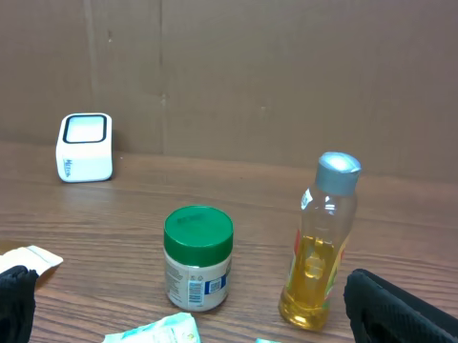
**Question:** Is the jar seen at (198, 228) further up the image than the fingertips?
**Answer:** Yes.

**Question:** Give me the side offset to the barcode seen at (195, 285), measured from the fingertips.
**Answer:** Just about 3 mm to the left.

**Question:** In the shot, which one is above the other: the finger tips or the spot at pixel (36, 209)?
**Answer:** The spot at pixel (36, 209) appears above the finger tips in the shot.

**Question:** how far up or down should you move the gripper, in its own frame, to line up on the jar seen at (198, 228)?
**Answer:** The up/down offset of the jar seen at (198, 228) from the tool axis, in the gripper frame, is 95 mm down.

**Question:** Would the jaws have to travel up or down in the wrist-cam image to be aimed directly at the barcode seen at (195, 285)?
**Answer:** Head down to aim at the barcode seen at (195, 285).

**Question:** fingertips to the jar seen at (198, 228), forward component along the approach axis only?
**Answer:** Roughly 165 mm ahead of the tips.

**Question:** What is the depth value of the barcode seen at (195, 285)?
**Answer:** Somewhere near 280 mm.

